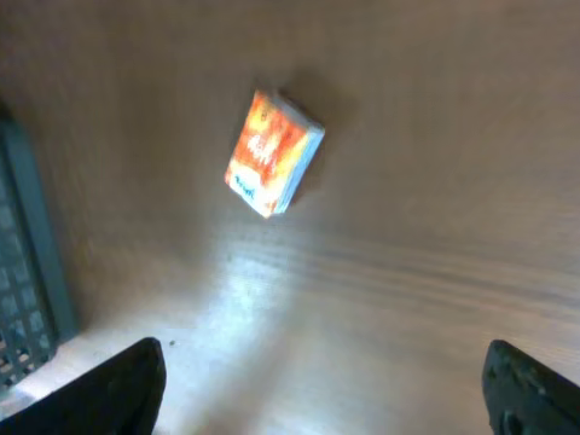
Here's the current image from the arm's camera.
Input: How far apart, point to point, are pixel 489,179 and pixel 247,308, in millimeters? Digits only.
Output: 250
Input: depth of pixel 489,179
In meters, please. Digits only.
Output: 0.226
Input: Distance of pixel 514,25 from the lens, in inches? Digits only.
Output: 7.8
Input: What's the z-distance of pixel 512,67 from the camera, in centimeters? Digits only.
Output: 20.4
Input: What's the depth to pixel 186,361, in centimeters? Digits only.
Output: 46.9
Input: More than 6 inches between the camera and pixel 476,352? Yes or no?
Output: yes
